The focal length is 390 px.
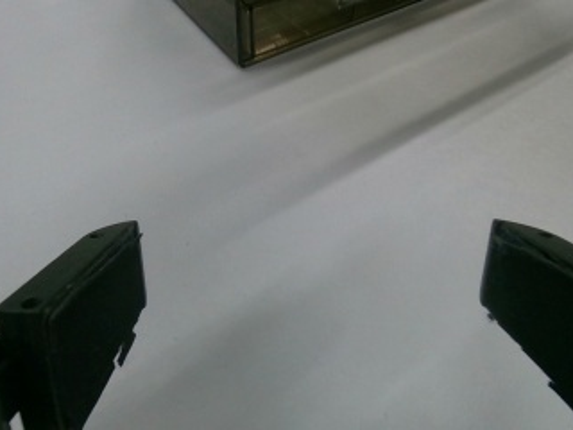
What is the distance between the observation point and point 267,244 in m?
0.16

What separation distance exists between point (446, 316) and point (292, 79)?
14.4cm

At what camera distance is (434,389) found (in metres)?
0.13

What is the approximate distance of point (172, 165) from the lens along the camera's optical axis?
6.98 inches

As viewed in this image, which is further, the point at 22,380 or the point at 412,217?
the point at 412,217

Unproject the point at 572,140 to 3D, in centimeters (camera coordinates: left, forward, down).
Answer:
(-14.3, 19.9, -3.7)

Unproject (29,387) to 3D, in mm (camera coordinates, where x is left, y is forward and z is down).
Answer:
(40, 59, 27)

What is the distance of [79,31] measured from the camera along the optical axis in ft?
0.77

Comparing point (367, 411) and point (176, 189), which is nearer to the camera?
point (367, 411)

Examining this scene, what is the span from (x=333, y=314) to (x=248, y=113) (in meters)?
0.11

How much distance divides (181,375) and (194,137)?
0.11m

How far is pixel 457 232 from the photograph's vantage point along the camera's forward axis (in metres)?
0.17

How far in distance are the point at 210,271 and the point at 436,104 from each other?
0.15 m

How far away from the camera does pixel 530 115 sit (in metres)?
0.21

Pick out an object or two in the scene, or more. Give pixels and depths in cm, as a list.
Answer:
- smoky translucent plastic drawer box (294,27): 21.8 cm

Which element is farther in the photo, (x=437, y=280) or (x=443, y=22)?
(x=443, y=22)

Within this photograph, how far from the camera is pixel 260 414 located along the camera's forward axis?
0.12m

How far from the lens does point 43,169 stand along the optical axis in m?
0.17
